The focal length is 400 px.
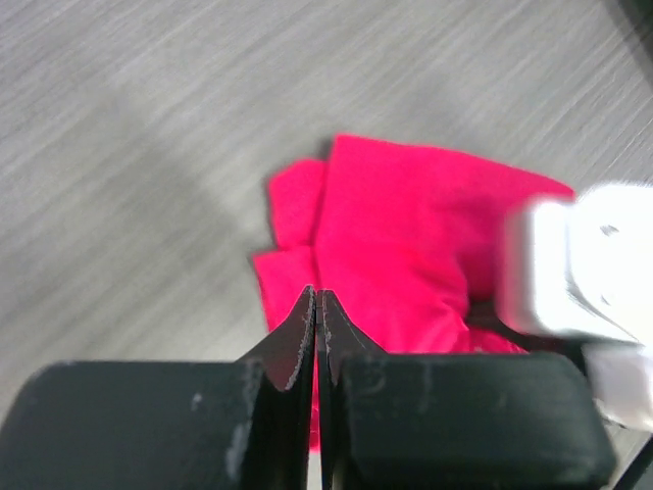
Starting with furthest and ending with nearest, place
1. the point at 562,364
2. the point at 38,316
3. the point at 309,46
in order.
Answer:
the point at 309,46 → the point at 38,316 → the point at 562,364

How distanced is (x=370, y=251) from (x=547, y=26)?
24.6 centimetres

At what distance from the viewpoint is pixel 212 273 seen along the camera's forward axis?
0.249 metres

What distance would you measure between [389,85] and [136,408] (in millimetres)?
287

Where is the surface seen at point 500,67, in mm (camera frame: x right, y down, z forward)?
(135, -139, 309)

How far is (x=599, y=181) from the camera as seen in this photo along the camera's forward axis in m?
0.340

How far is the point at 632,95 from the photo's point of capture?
34.9 cm

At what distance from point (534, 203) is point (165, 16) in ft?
0.769

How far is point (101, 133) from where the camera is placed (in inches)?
9.05

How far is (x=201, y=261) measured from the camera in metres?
0.247

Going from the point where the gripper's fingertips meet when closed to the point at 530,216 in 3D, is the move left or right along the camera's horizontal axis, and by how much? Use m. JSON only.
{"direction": "right", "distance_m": 0.065}

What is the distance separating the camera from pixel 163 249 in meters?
0.241

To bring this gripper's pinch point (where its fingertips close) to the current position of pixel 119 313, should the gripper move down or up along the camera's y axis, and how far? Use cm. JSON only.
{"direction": "down", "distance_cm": 2.1}

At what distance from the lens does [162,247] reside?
0.790 feet

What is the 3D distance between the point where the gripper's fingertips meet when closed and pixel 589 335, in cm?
8.6

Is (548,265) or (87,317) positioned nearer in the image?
(548,265)

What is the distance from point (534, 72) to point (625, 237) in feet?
0.847

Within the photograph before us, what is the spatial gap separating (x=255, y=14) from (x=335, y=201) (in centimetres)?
13.0

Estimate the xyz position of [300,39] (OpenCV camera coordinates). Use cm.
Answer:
(-1.8, -13.7, 26.3)

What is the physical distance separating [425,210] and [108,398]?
234 millimetres

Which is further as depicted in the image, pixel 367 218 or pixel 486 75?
pixel 486 75

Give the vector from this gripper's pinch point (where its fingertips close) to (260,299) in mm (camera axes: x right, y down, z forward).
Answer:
(-40, 15, 109)

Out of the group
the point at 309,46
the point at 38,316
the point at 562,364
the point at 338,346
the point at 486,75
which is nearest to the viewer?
the point at 562,364

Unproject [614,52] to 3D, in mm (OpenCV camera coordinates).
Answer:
(248, -168, 343)

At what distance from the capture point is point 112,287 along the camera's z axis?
233mm

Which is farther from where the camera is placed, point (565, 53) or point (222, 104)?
point (565, 53)

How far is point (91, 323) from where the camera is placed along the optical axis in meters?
0.230
